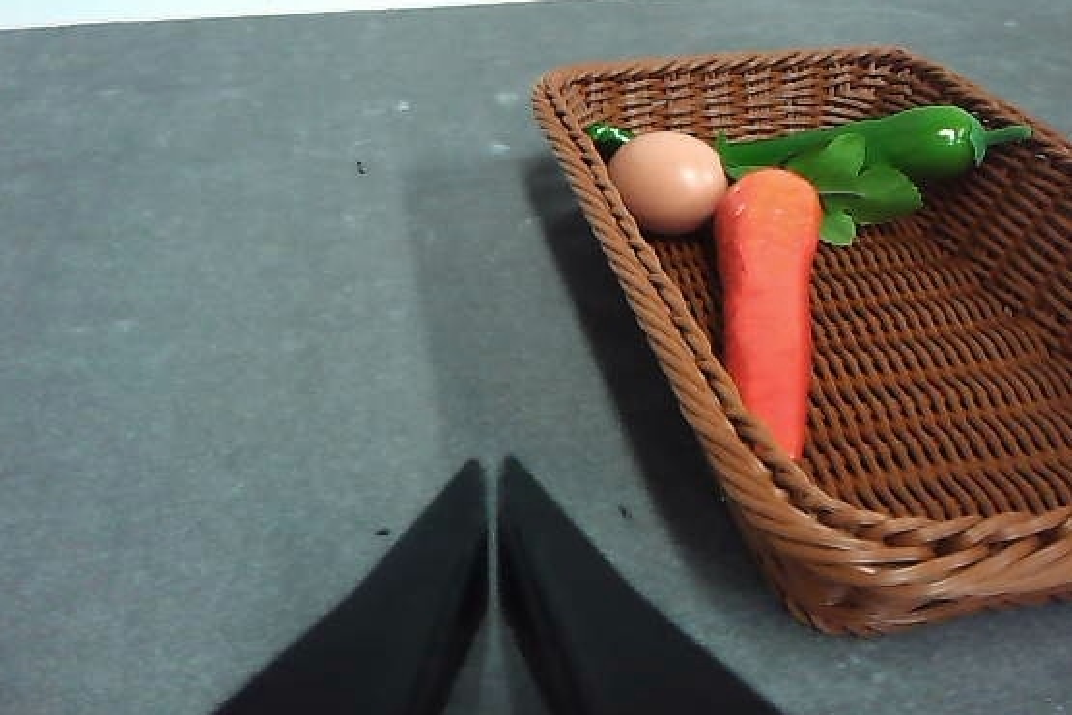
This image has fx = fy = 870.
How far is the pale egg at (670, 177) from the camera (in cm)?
37.8
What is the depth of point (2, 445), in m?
0.297
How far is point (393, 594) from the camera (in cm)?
8.5
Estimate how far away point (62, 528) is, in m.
0.267
